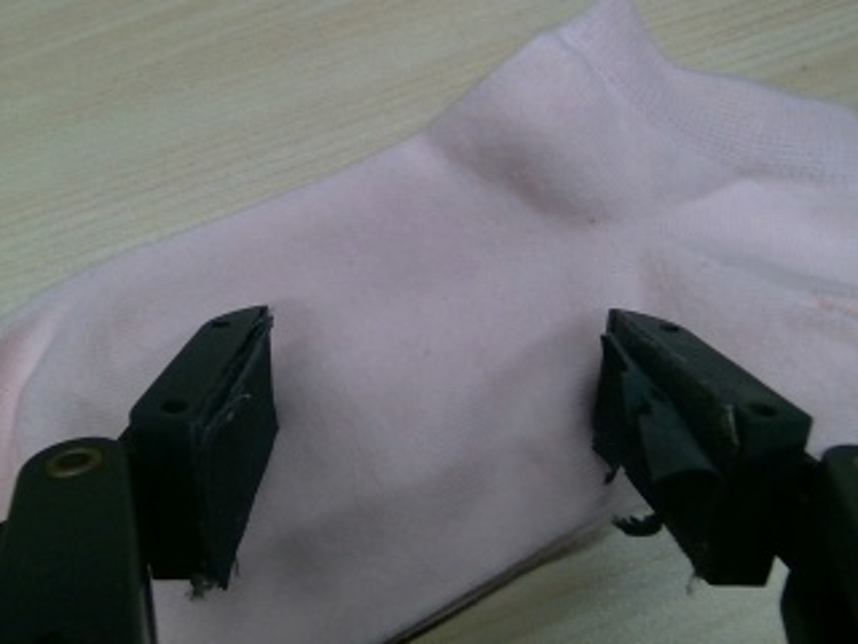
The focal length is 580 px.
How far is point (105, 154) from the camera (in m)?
0.124
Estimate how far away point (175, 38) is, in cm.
13.3
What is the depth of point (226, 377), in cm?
7.5
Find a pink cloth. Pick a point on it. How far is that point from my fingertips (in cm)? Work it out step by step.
Where the fingertips would meet: pixel (435, 361), depth ≈ 11.4 cm
Pink cloth: pixel (626, 181), depth ≈ 11.2 cm
Ahead = object depth - fingertip depth = 11.2 - 11.4 = -0.2 cm
Right of the fingertips ≈ 3.7 cm
Down from the fingertips ≈ -3.5 cm
Straight-line distance = √(ahead² + right² + down²) = √((-0.2)² + 3.7² + (-3.5)²) = 5.1 cm
